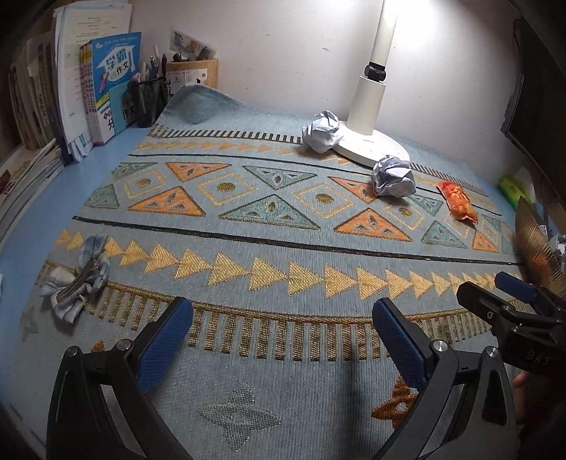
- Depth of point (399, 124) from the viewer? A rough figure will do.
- 14 inches
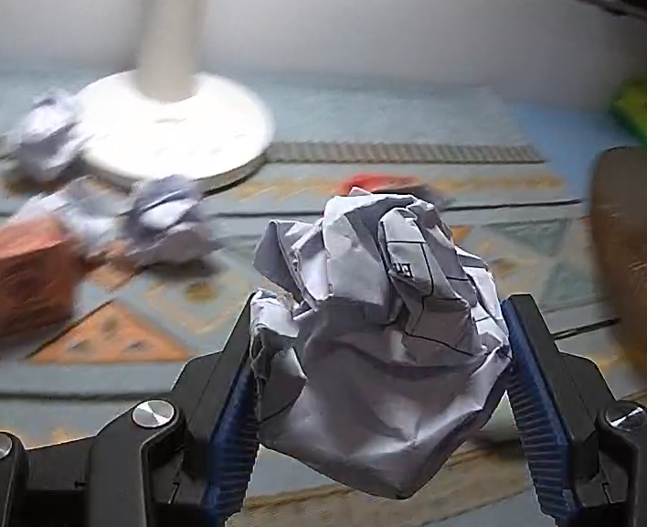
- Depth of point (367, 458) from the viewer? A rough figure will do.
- 4 inches
